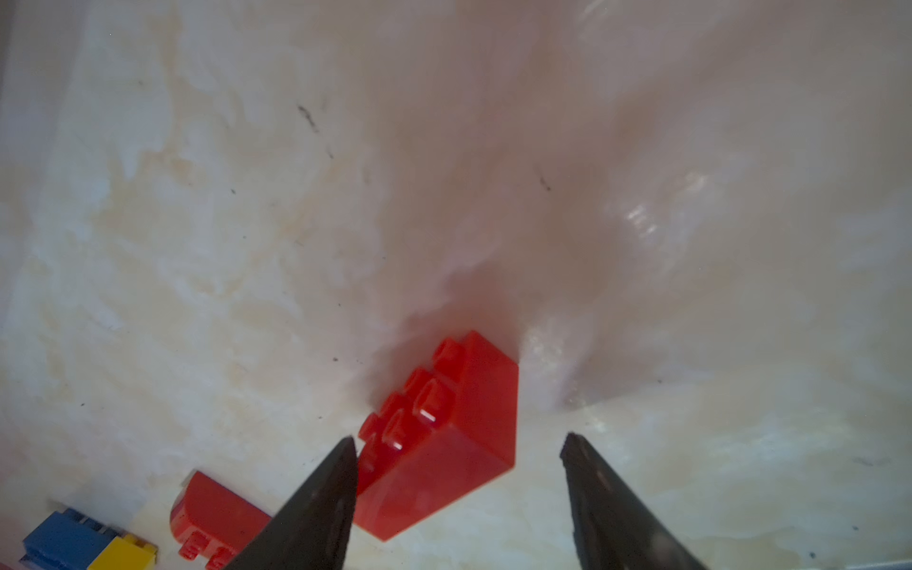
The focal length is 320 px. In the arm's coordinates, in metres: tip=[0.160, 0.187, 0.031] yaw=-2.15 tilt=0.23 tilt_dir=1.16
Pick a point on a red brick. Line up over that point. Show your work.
Red brick: pixel (474, 394)
Going straight down, the gripper lands at: (456, 455)
Offset right in the picture ~ 0.005 m
Offset up in the picture ~ 0.026 m
Picture right, in the arm's axes = (cos(yaw), sin(yaw)) = (cos(-2.15), sin(-2.15)) = (-0.547, -0.837)
Picture up, in the arm's axes = (-sin(yaw), cos(yaw)) = (0.837, -0.547)
Move = offset right * picture right + offset up * picture up = 0.005 * (-0.547, -0.837) + 0.026 * (0.837, -0.547) = (0.019, -0.018) m
New position = tip + move = (0.160, 0.187) + (0.019, -0.018) = (0.179, 0.169) m
Length of the move = sqrt(0.019**2 + (-0.018)**2) = 0.026 m
Lined up to begin with (within 0.02 m)? 0.026 >= 0.02, so no
